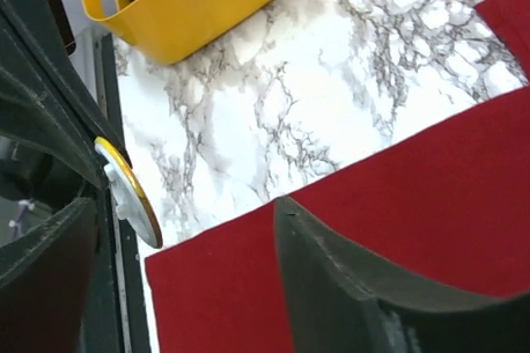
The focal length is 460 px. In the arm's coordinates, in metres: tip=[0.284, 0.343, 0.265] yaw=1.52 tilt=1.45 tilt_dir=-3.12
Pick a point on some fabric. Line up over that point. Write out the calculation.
Fabric: pixel (462, 203)
Going straight down, the gripper lands at: (183, 208)
Offset right in the picture ≈ 0.085 m
Offset up in the picture ≈ 0.076 m
Picture right, in the arm's axes = (cos(yaw), sin(yaw)) = (cos(1.52), sin(1.52)) = (0.051, 0.999)
Picture up, in the arm's axes = (-sin(yaw), cos(yaw)) = (-0.999, 0.051)
Move = offset right · picture right + offset up · picture up = 0.085 · (0.051, 0.999) + 0.076 · (-0.999, 0.051) = (-0.072, 0.089) m
Goal = tip + move = (0.284, 0.343) + (-0.072, 0.089) = (0.212, 0.432) m
Length of the move = √((-0.072)² + 0.089²) = 0.114 m
Lined up to begin with (within 0.02 m)? 0.114 ≥ 0.02, so no
